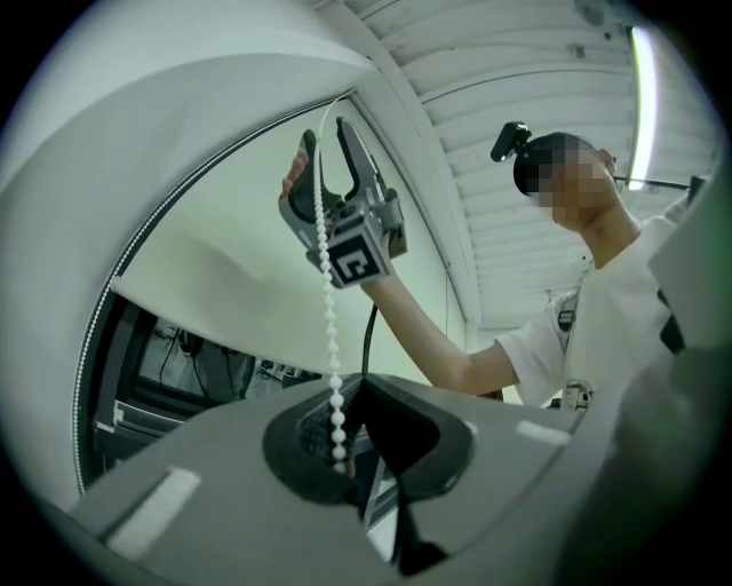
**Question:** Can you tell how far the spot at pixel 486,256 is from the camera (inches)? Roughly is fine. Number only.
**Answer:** 71

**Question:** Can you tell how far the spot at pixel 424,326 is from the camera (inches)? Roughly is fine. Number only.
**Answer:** 10

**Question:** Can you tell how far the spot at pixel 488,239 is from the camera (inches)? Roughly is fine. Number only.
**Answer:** 62

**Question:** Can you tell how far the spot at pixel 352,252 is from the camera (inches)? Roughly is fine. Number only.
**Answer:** 6

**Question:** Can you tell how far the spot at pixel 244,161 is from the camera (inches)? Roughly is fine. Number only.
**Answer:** 10

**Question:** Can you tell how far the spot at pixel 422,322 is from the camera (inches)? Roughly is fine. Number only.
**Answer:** 10

